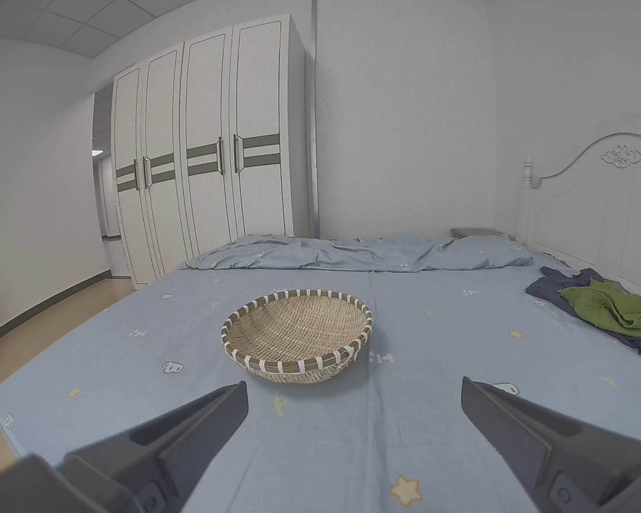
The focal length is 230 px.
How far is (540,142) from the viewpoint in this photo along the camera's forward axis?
3.203 feet

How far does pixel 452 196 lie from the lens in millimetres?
1731

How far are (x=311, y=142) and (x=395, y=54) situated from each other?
1.03m

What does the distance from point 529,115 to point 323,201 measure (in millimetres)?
1668

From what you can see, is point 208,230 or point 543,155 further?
point 208,230

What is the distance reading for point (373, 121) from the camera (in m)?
1.70

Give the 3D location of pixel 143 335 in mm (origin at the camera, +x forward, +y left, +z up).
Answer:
(522, 468, -196)

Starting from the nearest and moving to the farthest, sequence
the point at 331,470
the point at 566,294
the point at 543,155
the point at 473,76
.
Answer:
the point at 331,470
the point at 566,294
the point at 543,155
the point at 473,76

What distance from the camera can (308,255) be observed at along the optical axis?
0.98 metres

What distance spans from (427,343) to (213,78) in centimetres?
185.8

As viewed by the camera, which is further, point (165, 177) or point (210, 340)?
point (165, 177)

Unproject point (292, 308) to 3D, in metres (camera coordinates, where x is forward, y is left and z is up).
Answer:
(0.556, 0.068, -0.123)

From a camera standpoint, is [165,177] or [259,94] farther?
[165,177]

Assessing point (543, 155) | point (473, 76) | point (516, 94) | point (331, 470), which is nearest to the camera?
point (331, 470)

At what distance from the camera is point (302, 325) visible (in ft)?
1.74

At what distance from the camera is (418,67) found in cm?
151.2

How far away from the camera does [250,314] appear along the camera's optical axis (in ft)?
1.63

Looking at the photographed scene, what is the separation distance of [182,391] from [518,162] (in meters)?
2.10

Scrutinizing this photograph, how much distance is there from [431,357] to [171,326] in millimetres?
638

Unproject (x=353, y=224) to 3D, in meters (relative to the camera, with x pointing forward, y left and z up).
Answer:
(1.938, -0.272, 0.267)

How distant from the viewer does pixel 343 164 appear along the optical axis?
1825 mm

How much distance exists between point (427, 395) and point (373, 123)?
192.1 centimetres

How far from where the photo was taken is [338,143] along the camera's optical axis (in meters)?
1.79
